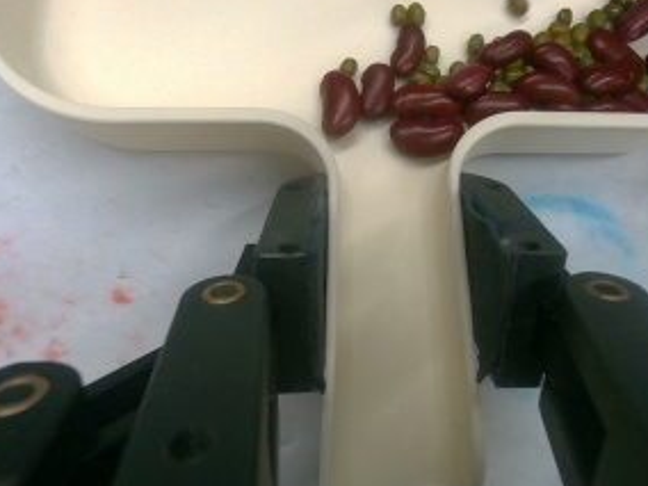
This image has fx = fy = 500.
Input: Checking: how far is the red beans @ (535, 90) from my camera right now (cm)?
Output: ~10.8 cm
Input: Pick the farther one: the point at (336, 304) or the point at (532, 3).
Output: The point at (532, 3)
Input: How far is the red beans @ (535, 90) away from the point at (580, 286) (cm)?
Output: ~6.1 cm
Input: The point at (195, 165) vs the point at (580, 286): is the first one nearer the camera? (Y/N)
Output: N
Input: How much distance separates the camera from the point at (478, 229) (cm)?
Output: ~8.0 cm
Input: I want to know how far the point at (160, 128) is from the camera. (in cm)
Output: ~9.7 cm
